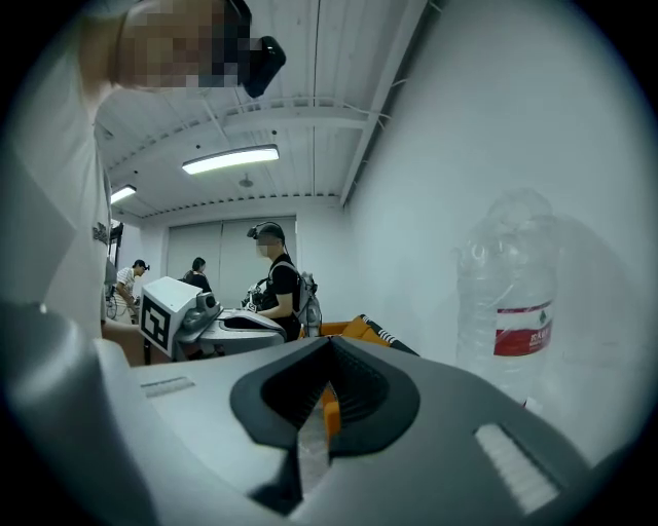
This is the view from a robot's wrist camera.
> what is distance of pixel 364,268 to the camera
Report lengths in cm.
Pixel 364,268 is at a depth of 217.5 cm.
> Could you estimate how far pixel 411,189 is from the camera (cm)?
Looking through the camera, pixel 411,189 is about 100.5 cm away.
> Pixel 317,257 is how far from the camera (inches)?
The camera is separated from pixel 317,257 by 114.0 in.
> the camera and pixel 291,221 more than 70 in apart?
Yes.
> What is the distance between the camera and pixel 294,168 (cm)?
Along the camera's viewing axis, pixel 294,168 is 214.6 cm out.
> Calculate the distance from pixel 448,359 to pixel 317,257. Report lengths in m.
distance from pixel 448,359 to pixel 317,257 is roughly 2.500 m
